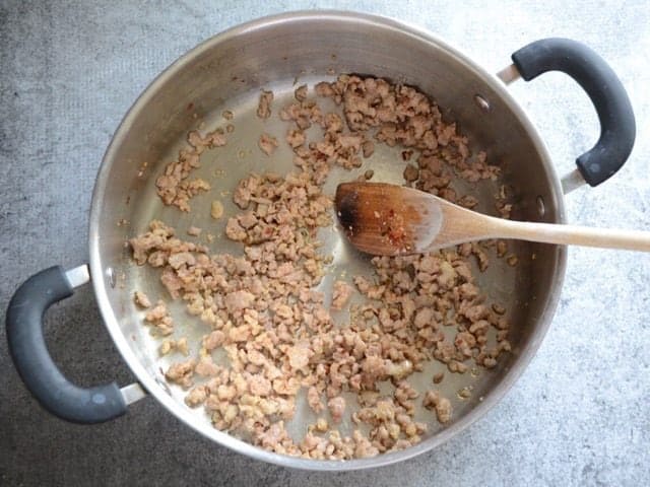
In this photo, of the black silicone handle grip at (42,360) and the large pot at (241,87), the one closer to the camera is the black silicone handle grip.
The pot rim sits 0.654 meters from the camera.
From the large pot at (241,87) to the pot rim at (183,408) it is 0.225 meters.
